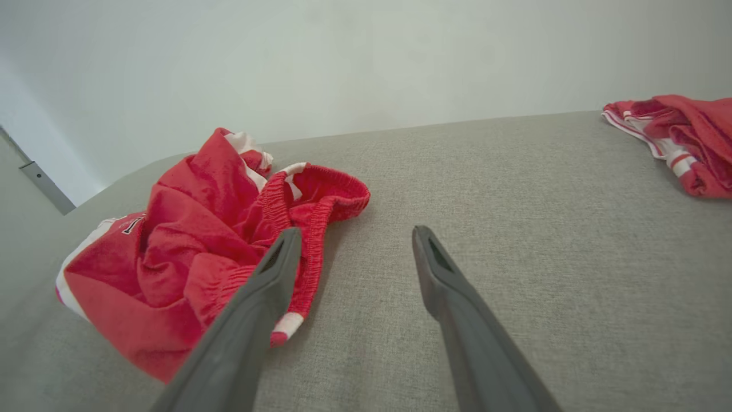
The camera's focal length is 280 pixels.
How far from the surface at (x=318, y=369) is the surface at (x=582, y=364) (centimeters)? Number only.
13.9
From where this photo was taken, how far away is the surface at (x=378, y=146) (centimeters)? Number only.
37.1
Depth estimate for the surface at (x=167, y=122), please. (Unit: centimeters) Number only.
76.3
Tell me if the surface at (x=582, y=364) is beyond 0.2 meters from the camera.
No
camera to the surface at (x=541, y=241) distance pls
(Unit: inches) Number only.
7.5
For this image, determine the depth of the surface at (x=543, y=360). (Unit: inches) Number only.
5.5
